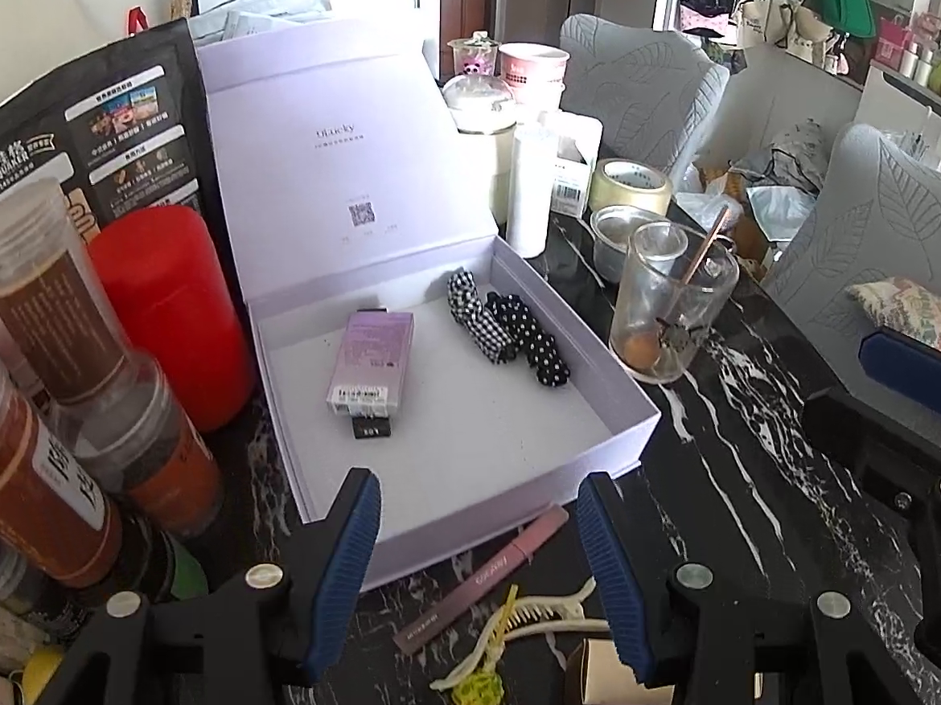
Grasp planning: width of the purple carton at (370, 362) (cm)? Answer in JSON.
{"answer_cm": 5.1}

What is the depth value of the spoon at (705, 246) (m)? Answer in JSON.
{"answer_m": 0.341}

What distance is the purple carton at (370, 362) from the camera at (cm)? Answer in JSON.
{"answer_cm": 33.7}

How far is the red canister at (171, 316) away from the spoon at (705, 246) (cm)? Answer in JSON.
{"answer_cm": 37.2}

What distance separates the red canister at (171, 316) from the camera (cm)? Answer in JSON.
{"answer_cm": 25.6}

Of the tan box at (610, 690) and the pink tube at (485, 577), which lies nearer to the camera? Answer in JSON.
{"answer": "tan box"}

